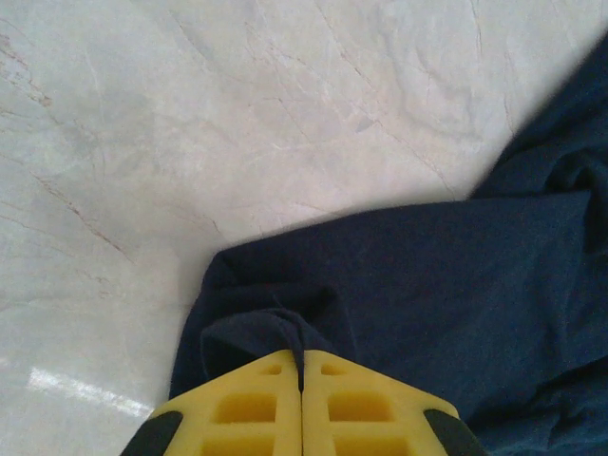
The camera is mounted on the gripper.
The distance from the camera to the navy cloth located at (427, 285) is twenty-three centimetres.
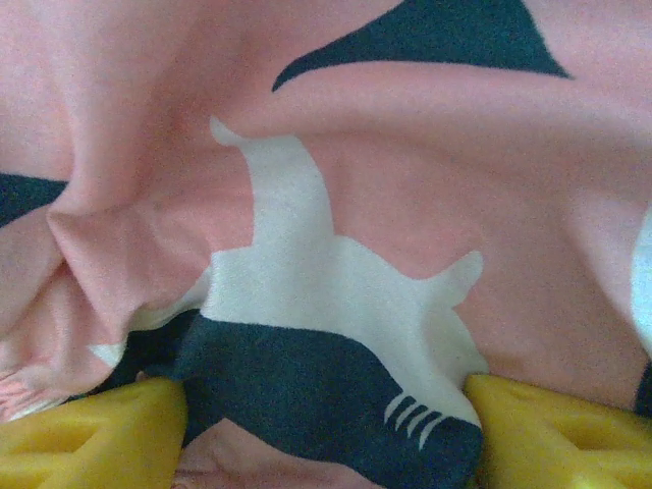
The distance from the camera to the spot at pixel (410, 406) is eight centimetres.
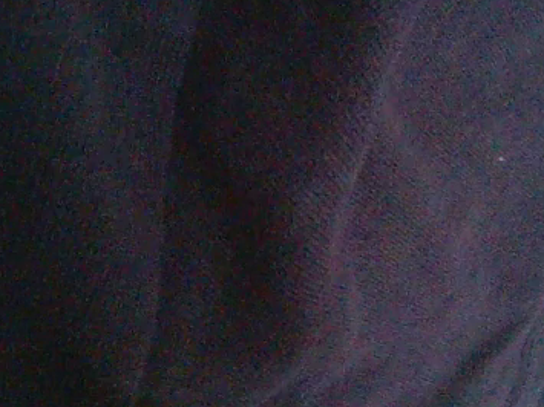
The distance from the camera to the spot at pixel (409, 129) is ten centimetres.
